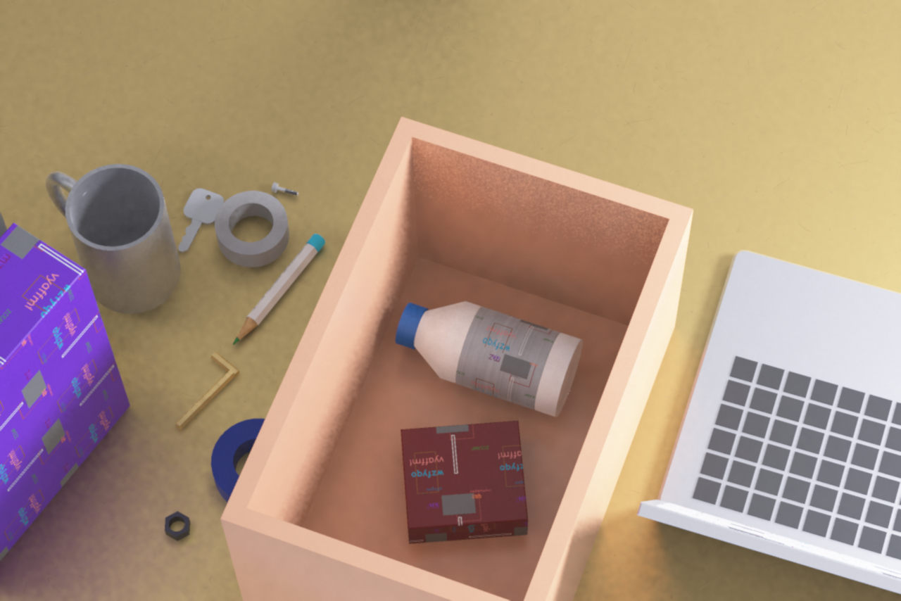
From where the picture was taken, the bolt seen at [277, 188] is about 1.71 meters away.
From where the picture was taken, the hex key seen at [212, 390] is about 1.64 meters away.
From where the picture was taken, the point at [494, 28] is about 1.77 meters away.
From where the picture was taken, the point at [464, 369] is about 1.60 meters away.
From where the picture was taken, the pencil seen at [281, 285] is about 1.67 meters away.
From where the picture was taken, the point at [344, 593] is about 1.45 meters away.
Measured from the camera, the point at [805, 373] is 1.63 meters away.
